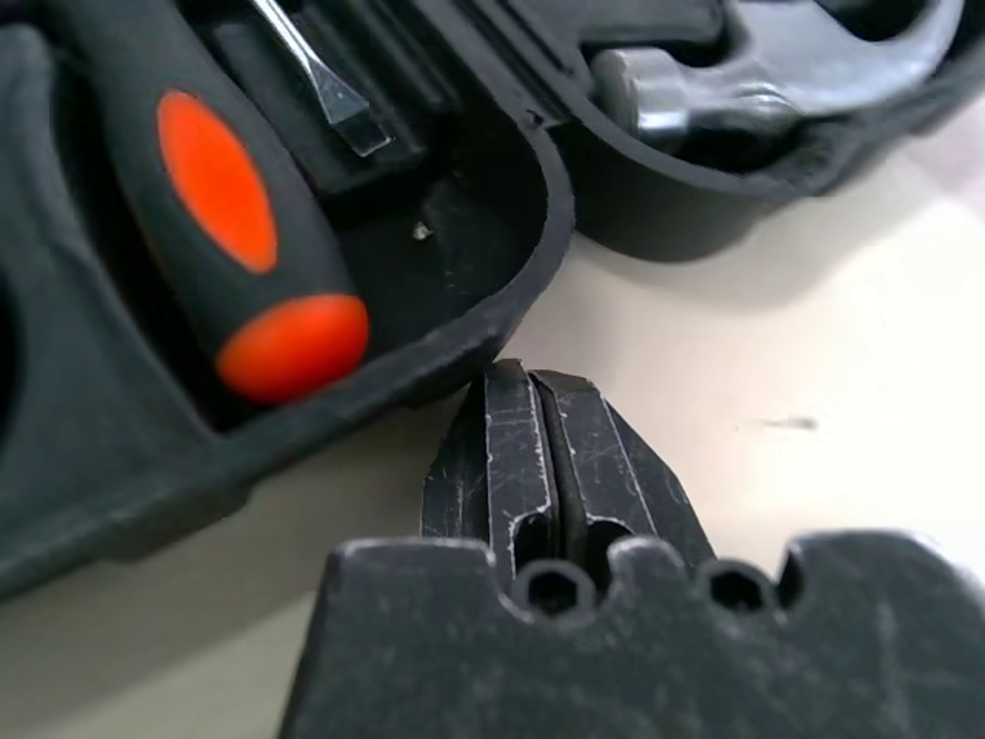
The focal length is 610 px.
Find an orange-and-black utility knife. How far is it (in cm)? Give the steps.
Pixel: (237, 231)
Endpoints: (136, 218), (279, 142)
Size in the image = √((279 − 136)² + (218 − 142)²) = 162 px
Physical size ≈ 2.2 cm
Distance from the camera = focal length × physical size / size in the image = 610 × 2.2 / 162 = 8.3 cm
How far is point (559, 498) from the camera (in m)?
0.067
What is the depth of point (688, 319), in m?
0.119
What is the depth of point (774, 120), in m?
0.108
